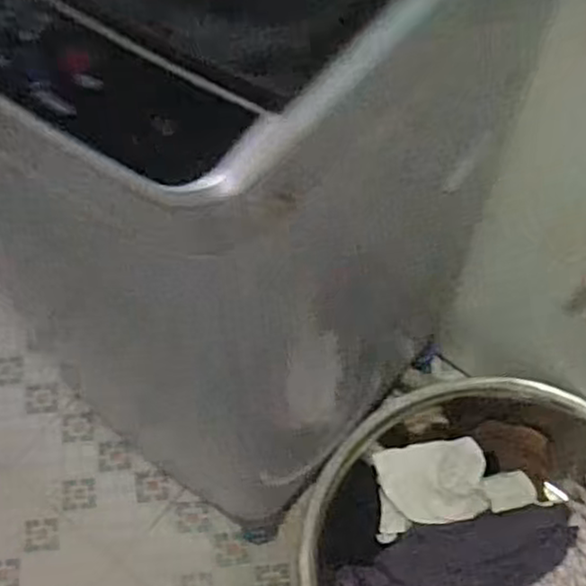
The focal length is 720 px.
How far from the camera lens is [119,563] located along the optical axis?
1240 mm

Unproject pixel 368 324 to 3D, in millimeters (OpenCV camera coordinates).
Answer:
(135, 67, 1313)

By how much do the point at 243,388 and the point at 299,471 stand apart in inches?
7.26

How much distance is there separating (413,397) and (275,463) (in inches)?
11.18

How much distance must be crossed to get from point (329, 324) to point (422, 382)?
21.0cm

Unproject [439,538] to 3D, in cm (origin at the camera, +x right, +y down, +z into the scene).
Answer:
(25.4, 42.8, 118.6)

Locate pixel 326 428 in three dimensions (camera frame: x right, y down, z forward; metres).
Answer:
(0.062, 0.253, 1.299)

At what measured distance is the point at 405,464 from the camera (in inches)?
48.13

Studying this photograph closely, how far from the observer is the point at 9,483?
1.32 m

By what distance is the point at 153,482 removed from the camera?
1.32 m

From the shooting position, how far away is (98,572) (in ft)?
4.04

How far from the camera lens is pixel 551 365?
1.29 meters

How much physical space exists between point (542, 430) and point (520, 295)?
255mm

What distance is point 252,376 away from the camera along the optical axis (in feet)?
4.28

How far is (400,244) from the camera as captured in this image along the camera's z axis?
131.3 centimetres

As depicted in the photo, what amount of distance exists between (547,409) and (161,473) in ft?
2.37

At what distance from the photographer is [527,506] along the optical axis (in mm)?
1203
